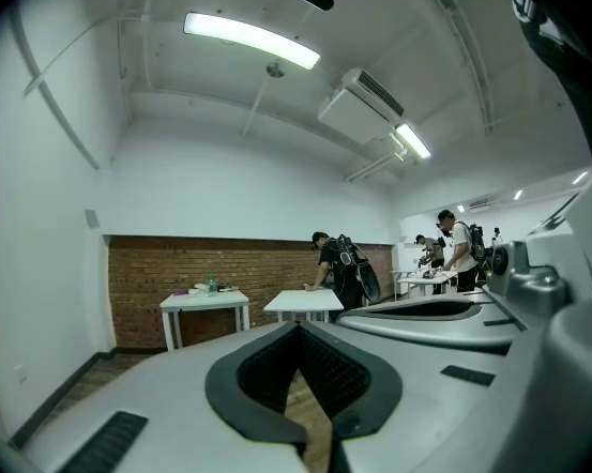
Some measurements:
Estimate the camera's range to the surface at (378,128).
1.81 meters
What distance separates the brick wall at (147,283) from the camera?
1.37 meters
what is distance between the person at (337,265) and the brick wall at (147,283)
2.17 meters
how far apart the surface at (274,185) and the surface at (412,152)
2.83 meters
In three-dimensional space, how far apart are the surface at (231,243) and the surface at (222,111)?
1.80 meters
